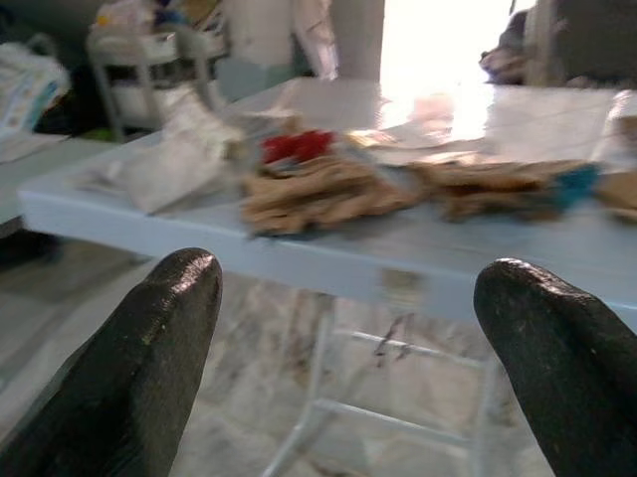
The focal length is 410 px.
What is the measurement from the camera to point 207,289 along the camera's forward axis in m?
0.09

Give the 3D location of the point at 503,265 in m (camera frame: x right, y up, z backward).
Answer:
(0.042, -0.006, -0.096)

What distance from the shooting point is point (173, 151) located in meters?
0.34

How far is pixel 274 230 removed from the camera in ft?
0.92

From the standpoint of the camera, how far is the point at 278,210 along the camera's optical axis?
30.1 cm

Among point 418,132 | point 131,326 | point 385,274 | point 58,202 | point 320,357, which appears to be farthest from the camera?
point 320,357

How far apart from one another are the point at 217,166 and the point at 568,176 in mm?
286

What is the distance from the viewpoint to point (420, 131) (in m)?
0.58

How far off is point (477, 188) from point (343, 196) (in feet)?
0.34

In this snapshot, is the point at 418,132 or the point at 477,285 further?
the point at 418,132

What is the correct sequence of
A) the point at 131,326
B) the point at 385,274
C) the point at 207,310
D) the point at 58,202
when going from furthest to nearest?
1. the point at 58,202
2. the point at 385,274
3. the point at 207,310
4. the point at 131,326

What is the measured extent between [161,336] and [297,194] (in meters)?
0.24

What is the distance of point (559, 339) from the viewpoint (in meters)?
0.07

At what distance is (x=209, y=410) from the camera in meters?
1.00

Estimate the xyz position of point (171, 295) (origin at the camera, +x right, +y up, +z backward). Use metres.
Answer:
(-0.028, -0.010, -0.074)

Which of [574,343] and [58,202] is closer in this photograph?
[574,343]

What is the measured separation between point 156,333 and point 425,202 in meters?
0.31

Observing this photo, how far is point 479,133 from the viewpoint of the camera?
0.57m

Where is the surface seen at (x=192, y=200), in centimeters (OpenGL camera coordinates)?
(-11.2, 3.3, -35.0)

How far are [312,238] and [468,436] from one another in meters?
0.85

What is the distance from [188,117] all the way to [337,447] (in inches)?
30.76

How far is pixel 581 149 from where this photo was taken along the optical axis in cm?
50.9

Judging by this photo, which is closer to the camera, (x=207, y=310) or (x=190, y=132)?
(x=207, y=310)
